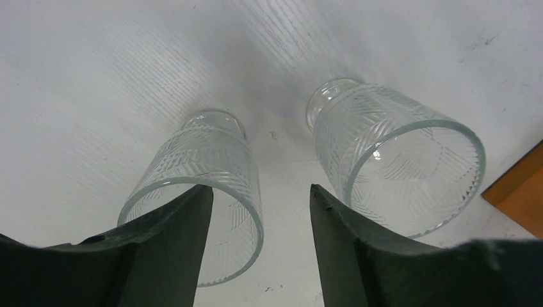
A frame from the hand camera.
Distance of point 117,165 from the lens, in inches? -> 9.2 in
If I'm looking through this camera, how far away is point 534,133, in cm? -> 25.6 cm
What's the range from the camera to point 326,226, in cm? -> 10.2 cm
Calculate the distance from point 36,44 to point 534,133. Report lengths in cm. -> 41.6 cm
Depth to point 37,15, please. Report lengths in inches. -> 7.1 in
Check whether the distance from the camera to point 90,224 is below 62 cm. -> yep
